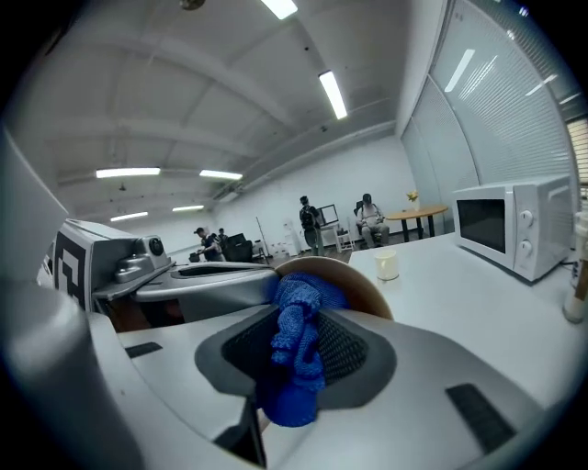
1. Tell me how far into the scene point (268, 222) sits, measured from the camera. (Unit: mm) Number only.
4861
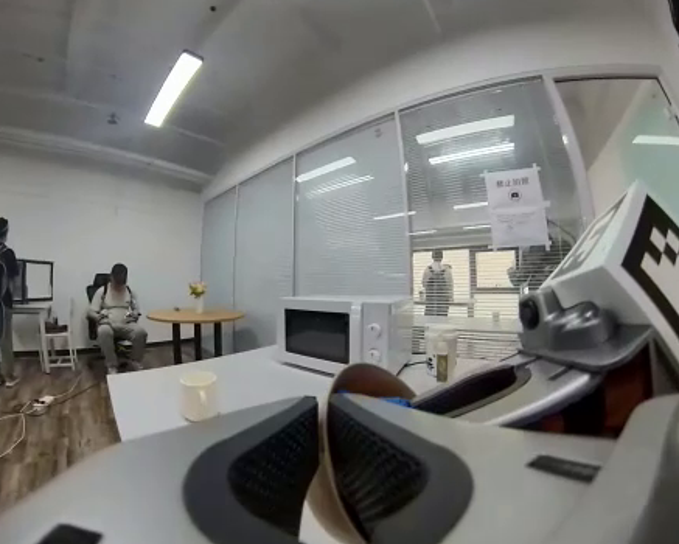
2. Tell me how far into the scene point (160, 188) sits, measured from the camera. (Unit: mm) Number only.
2941
